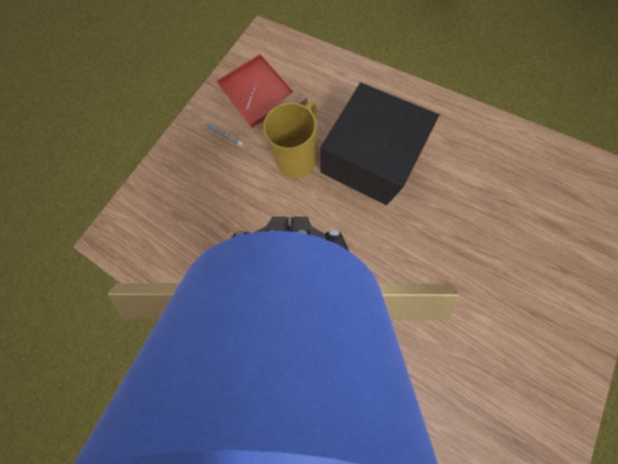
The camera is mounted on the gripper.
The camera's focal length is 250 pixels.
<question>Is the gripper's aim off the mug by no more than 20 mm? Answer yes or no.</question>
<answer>No.</answer>
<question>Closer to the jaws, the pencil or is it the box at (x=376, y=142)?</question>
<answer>The box.</answer>
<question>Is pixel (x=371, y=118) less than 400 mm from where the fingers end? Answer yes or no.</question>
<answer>Yes.</answer>
